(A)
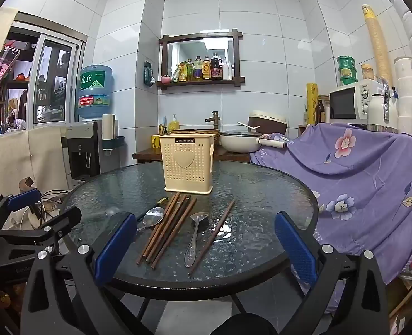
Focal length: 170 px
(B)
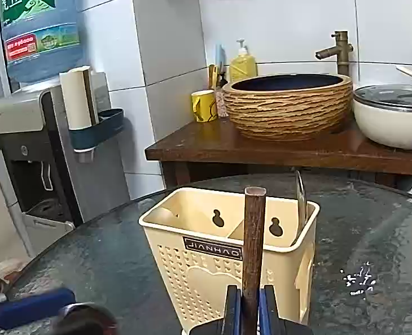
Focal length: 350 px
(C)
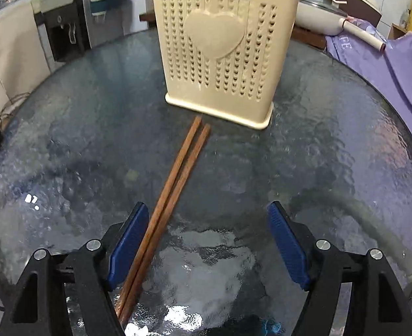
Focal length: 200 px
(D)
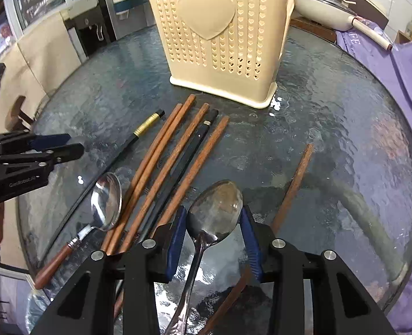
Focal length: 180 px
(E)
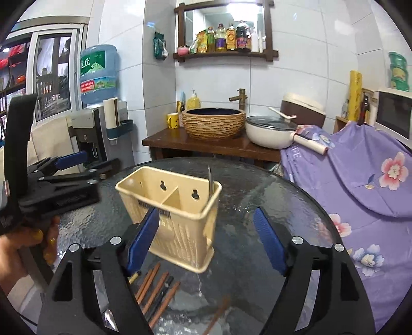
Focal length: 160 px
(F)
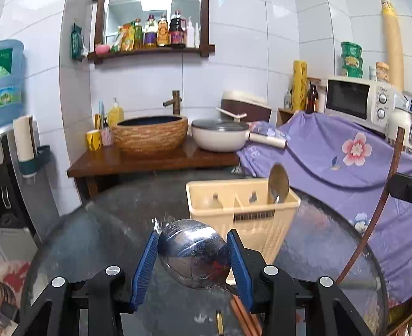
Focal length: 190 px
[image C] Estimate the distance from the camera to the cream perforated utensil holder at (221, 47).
161 millimetres
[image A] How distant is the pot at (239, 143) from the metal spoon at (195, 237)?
814 millimetres
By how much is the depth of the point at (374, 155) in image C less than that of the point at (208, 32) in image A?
992 millimetres
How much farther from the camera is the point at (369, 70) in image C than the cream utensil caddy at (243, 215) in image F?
248 millimetres
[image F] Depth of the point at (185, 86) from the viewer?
1124 millimetres
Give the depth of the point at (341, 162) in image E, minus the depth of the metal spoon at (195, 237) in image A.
231 millimetres
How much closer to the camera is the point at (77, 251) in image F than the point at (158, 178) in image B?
861 millimetres
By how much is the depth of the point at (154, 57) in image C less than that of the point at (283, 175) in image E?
338 millimetres
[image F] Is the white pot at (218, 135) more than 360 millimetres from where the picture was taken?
Yes
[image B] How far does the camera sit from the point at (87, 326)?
164 millimetres
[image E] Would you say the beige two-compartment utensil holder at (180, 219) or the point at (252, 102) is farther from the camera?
The point at (252, 102)
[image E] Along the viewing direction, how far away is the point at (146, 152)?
1027 millimetres
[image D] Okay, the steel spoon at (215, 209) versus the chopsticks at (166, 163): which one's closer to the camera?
The steel spoon
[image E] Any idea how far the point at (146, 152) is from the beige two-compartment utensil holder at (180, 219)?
948 millimetres
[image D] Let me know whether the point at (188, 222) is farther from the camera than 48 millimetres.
Yes
